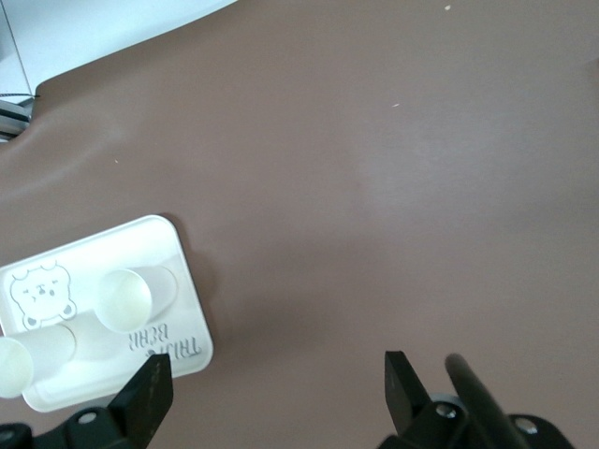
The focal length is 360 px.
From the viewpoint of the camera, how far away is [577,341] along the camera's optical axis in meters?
0.420

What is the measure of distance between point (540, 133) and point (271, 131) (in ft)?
1.053

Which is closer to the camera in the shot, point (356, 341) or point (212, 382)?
point (356, 341)

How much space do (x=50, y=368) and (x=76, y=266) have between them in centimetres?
13.7

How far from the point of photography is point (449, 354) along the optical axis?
1.454 ft

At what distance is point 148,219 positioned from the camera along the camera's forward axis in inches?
19.35

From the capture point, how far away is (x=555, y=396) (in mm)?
426

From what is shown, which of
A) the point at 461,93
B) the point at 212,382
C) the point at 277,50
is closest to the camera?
the point at 461,93

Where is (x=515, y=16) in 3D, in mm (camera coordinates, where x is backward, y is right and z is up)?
(-418, 249, 244)

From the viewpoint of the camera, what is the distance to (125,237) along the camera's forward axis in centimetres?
50.0

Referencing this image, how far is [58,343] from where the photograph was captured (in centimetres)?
48.5

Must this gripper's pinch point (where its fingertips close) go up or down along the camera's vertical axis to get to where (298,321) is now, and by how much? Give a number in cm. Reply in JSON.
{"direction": "down", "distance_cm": 6.4}

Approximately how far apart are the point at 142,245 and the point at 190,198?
9.4cm

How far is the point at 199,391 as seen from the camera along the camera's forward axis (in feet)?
1.630

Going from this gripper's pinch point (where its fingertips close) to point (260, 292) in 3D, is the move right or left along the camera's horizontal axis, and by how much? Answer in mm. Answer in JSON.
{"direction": "left", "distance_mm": 43}

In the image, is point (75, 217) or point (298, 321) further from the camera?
point (75, 217)

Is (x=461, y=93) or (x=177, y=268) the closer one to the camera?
(x=461, y=93)

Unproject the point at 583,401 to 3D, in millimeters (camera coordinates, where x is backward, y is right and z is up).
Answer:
(-422, 330, -206)

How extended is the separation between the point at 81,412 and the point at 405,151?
1.362ft

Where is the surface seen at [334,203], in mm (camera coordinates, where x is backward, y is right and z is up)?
(-458, 41, 28)

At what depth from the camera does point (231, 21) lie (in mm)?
470

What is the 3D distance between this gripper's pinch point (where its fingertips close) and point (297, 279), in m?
0.306

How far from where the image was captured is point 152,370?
0.132 metres

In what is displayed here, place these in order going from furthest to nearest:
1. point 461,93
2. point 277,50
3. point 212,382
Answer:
point 212,382, point 277,50, point 461,93

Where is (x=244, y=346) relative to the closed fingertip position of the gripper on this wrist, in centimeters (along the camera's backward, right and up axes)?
(-32.0, -6.6, -10.2)

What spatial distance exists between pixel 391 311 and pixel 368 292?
0.037 metres

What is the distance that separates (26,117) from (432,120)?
558 millimetres
